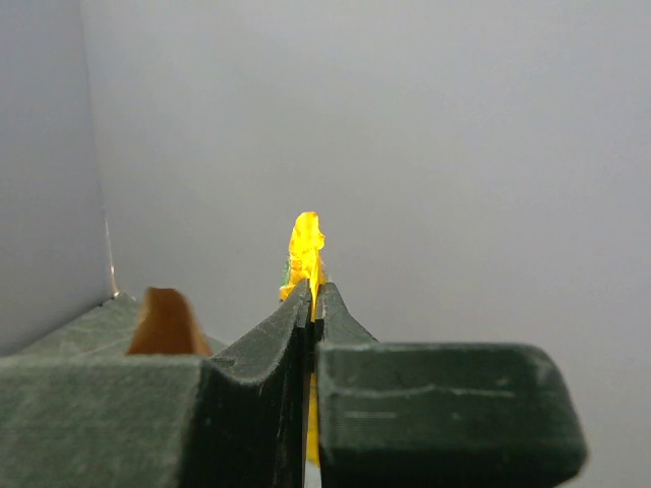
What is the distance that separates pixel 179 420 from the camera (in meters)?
0.031

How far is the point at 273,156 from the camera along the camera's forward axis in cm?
59.8

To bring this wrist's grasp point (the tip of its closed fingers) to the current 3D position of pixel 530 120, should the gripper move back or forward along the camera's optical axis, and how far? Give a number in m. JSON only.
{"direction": "forward", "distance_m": 0.298}

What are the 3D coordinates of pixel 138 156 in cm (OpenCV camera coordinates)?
(-34.7, -15.2, 71.0)

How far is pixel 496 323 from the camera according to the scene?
555 mm

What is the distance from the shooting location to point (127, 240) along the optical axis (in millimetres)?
815

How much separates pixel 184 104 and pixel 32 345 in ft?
1.681

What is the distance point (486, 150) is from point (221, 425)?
0.497 metres

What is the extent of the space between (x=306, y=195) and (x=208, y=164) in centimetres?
18.3

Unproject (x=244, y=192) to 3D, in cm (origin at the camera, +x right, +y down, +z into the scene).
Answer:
(-14.3, -7.8, 64.6)

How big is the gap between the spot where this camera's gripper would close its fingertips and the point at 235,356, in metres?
0.073

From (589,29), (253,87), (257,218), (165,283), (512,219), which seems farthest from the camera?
(165,283)

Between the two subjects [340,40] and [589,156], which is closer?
[589,156]

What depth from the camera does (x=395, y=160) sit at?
526 millimetres

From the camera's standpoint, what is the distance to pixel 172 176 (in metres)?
0.696

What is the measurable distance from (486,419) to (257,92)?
0.597 meters

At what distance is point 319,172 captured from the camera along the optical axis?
1.894ft

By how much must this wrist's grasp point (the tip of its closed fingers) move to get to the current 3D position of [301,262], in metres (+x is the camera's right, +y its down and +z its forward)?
(-0.009, -0.008, 0.005)

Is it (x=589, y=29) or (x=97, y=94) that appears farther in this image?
(x=97, y=94)

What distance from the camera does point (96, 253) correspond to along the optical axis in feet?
2.683

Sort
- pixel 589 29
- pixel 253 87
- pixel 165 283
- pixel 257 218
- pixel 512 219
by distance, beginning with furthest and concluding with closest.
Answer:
pixel 165 283, pixel 257 218, pixel 253 87, pixel 512 219, pixel 589 29

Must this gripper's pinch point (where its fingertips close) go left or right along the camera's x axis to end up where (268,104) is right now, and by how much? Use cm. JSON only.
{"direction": "left", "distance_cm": 9.0}

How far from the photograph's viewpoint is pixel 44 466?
0.029 m

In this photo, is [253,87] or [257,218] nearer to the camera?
[253,87]

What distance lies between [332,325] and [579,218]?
0.466 meters

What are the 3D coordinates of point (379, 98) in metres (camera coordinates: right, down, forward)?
(0.059, -0.181, 0.506)

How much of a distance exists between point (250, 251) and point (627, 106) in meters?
0.549
